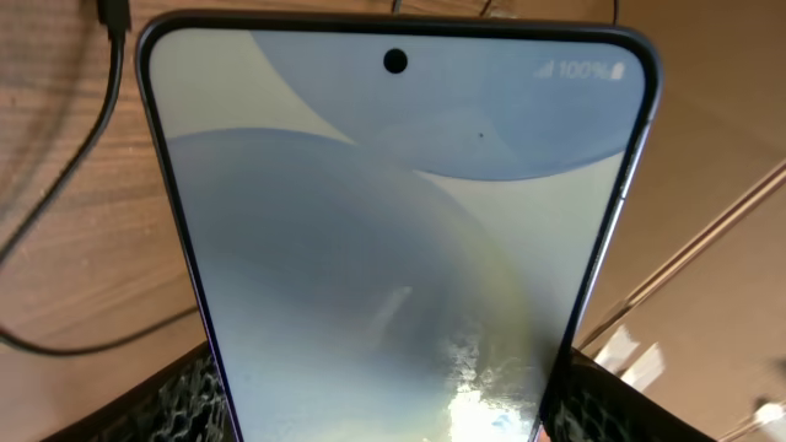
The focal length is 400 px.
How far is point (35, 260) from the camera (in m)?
0.238
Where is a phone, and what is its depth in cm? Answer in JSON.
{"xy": [399, 152], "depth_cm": 6.1}
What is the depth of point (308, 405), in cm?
9.0
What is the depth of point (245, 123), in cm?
6.0
